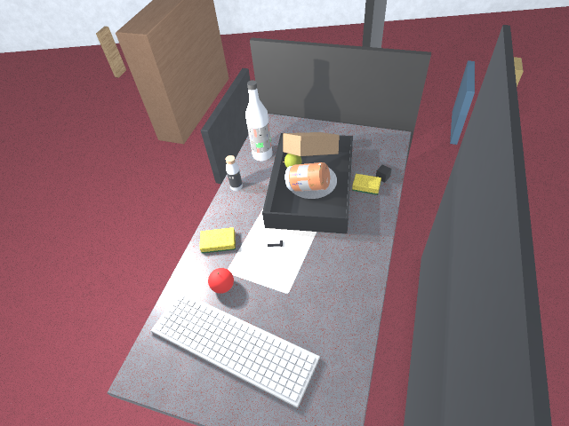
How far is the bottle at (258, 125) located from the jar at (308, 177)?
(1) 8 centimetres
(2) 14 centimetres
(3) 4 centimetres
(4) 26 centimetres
(4) 26 centimetres
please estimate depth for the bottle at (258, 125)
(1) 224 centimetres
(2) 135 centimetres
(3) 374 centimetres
(2) 135 centimetres
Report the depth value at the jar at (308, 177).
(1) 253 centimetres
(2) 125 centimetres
(2) 125 centimetres
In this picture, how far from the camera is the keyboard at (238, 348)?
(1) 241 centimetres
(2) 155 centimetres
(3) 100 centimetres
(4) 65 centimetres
(3) 100 centimetres
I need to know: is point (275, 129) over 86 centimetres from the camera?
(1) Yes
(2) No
(1) Yes
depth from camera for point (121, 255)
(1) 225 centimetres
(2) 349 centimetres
(1) 225 centimetres
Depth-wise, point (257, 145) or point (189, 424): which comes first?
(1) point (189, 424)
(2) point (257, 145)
(2) point (257, 145)
